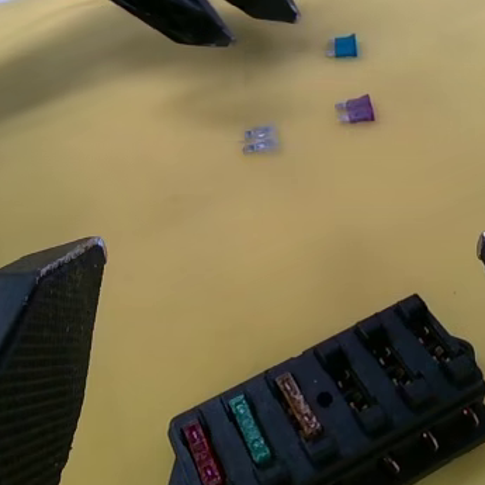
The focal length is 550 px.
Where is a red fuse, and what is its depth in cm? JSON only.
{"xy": [196, 439], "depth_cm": 15.7}
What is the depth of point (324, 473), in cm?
15.2
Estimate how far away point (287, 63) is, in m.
0.34
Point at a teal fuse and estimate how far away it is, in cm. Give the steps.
Pixel: (259, 450)
Opposite edges: (234, 397), (265, 463)
Apparent size = sqrt((265 - 234)**2 + (463 - 397)**2) = 73 px
Real size ~ 2.1 cm
Distance = focal length * real size / apparent size = 550 * 2.1 / 73 = 15.8 cm
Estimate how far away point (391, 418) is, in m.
0.16
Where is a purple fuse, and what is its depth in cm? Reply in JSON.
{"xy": [354, 110], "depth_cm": 29.9}
